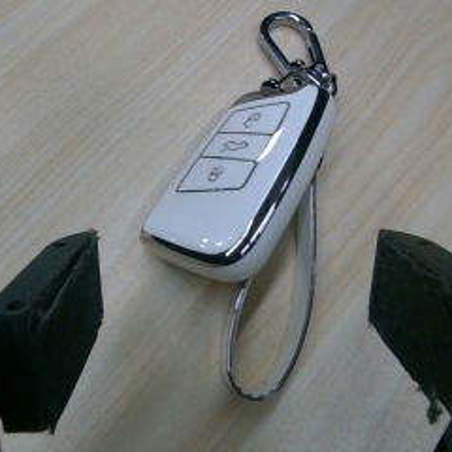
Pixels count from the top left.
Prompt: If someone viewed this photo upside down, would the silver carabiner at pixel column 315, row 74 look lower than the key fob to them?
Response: yes

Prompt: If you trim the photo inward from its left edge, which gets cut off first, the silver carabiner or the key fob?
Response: the key fob

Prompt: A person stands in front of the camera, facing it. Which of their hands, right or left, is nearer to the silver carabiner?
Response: left

